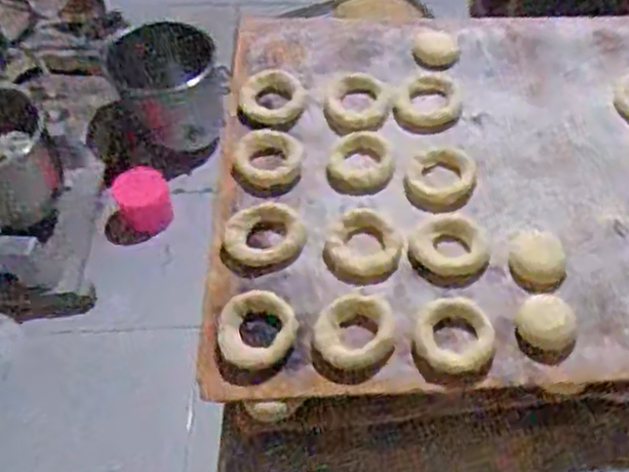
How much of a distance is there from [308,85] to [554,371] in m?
0.38

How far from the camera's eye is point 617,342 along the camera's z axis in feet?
1.67

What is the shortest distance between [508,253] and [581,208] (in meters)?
0.09

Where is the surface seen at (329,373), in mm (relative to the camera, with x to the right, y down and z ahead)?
(11, 100, 513)

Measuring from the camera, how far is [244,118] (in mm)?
674

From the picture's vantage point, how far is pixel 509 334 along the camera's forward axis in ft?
1.68

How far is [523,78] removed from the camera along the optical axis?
691mm

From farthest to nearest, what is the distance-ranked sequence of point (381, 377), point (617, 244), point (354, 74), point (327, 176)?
1. point (354, 74)
2. point (327, 176)
3. point (617, 244)
4. point (381, 377)

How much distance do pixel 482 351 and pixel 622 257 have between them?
15.4 cm

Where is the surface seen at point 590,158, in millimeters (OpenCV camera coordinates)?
(259, -73, 625)

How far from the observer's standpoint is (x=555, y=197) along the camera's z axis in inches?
23.25

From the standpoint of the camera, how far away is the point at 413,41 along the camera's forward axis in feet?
2.31

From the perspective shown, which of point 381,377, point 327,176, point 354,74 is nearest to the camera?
point 381,377

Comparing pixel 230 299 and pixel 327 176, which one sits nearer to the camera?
pixel 230 299

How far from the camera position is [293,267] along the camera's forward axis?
56.5 centimetres

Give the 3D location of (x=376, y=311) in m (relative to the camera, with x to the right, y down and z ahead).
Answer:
(0.048, 0.058, 0.534)

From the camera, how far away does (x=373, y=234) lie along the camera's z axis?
57.6cm

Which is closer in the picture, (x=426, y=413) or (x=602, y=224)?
(x=426, y=413)

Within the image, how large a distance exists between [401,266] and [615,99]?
0.30 m

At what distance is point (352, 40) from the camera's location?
0.75 metres

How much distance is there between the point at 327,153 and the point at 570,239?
22.5 centimetres

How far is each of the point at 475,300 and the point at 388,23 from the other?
0.35 m

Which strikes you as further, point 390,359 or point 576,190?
point 576,190
